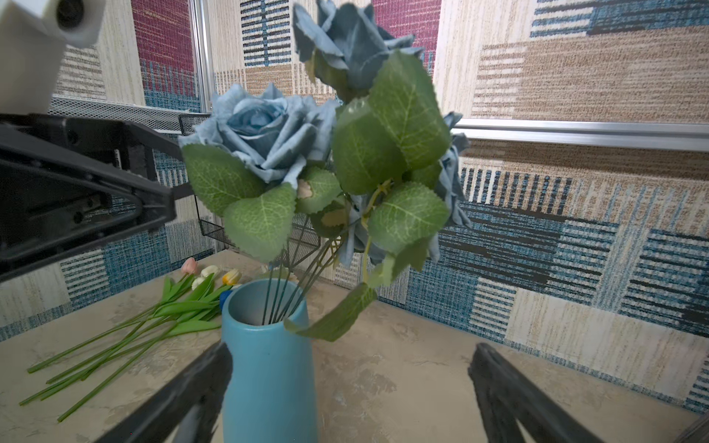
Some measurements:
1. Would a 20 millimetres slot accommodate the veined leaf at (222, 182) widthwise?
No.
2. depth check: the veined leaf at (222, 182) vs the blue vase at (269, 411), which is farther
The blue vase.
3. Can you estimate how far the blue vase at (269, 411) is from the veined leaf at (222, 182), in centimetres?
Approx. 18.5 centimetres.
